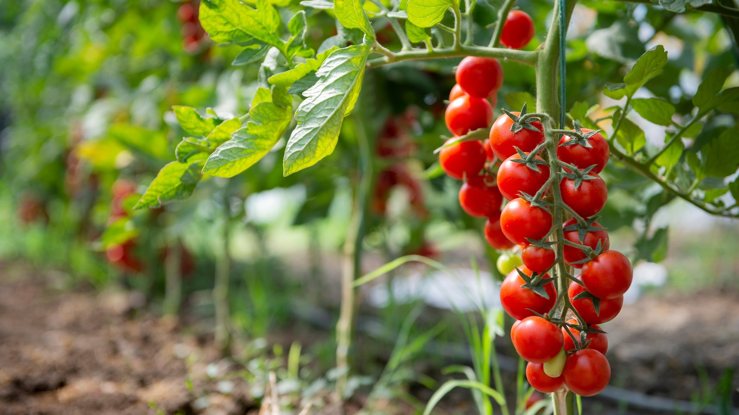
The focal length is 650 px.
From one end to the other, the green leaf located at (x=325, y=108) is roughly 8.0 centimetres.
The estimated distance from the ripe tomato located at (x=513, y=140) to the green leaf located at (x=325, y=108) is 10.0 centimetres.
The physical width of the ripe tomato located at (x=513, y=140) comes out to 2.8 centimetres.
